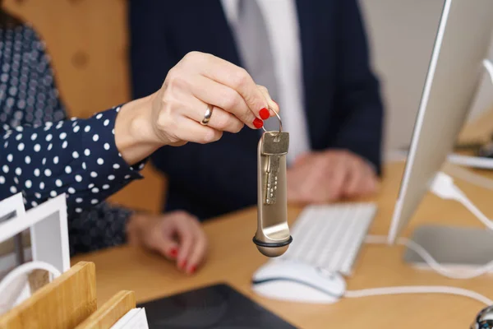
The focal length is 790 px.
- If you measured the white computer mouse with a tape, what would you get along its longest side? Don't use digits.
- Ten centimetres.
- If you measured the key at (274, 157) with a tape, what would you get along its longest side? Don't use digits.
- Six centimetres.
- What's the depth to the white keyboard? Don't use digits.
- One hundred two centimetres.
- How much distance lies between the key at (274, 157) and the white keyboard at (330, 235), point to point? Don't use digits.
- Thirty-eight centimetres.
